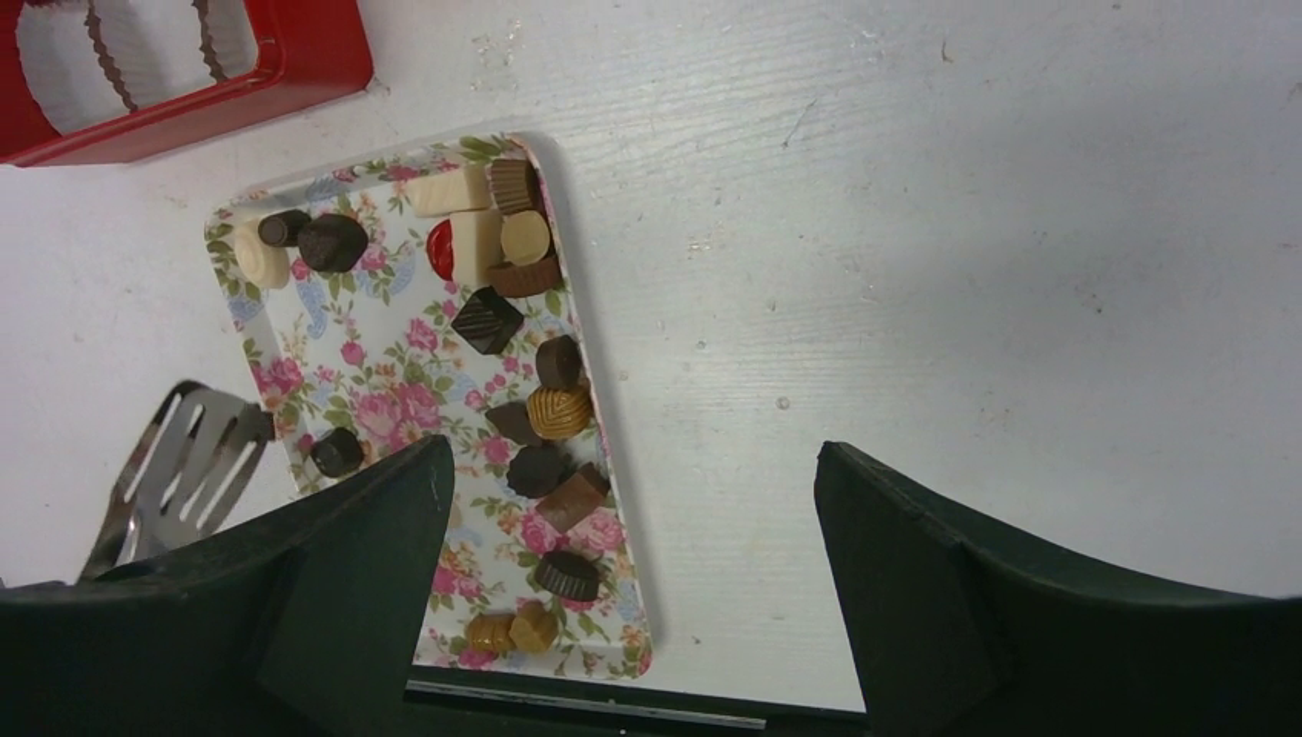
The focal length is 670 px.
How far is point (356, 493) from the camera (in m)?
0.105
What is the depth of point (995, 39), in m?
0.240
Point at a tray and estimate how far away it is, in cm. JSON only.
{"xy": [364, 364], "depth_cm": 37.4}
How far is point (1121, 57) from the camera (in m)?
0.230
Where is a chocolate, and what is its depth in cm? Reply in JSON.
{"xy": [485, 323], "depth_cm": 32.4}
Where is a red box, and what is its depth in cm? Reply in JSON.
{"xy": [313, 68], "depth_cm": 28.5}
